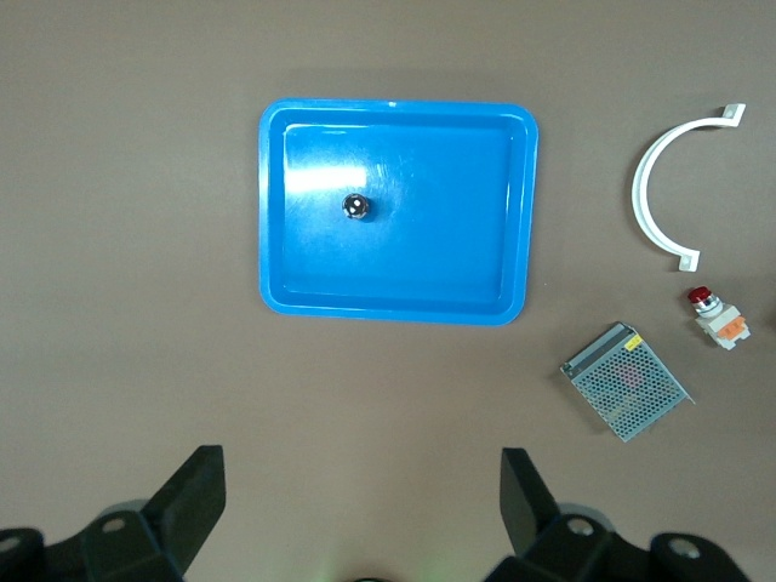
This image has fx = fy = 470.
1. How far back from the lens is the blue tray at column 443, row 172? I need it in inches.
Approximately 23.1in.
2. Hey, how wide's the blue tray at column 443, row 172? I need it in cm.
Approximately 33.2cm.
